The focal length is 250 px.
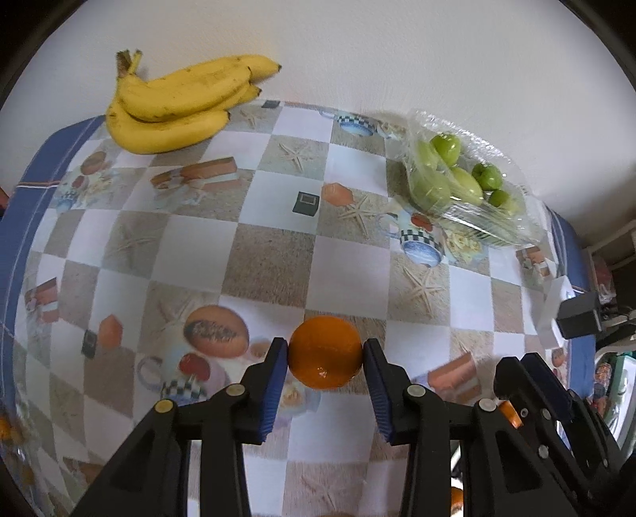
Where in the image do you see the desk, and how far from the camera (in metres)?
(254,255), 0.192 metres

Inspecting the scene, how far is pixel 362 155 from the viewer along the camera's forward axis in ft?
0.81

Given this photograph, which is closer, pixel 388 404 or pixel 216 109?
pixel 388 404

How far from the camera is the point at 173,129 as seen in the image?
186mm

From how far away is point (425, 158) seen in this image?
0.665 ft

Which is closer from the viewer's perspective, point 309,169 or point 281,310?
point 281,310

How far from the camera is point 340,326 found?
12.0 cm

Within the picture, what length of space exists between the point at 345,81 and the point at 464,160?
18.1 cm

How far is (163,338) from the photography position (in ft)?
0.53

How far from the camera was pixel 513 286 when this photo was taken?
23.7 centimetres

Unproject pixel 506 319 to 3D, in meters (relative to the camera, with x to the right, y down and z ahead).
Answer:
(0.212, 0.046, 0.221)

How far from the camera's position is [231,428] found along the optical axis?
0.196 feet

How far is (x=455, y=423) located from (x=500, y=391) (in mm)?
83

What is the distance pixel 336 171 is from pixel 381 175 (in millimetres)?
50

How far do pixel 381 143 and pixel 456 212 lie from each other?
0.427ft

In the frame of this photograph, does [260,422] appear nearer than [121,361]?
Yes

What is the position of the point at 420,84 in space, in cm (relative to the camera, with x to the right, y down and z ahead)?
(12.1, -24.3, 21.2)

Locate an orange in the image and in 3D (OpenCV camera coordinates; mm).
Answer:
[325, 352], at (1, 34, 111)

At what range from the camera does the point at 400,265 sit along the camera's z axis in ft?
0.69
